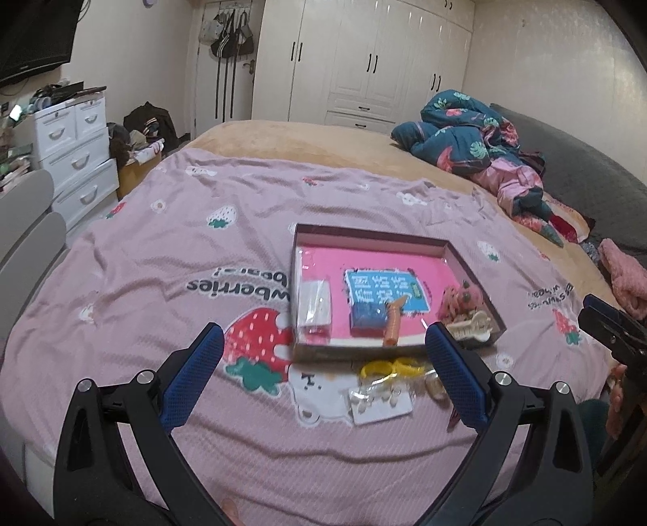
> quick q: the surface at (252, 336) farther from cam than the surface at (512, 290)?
no
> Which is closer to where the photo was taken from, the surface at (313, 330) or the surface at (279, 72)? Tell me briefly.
Looks like the surface at (313, 330).
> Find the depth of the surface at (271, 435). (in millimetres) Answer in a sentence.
It's roughly 180 millimetres from the lens.
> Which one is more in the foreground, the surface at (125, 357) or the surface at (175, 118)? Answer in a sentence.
The closer one is the surface at (125, 357).
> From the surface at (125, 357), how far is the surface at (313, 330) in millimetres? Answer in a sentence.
It's about 228 millimetres.
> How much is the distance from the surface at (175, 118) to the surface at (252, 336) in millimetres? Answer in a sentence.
They're about 3169 millimetres apart.
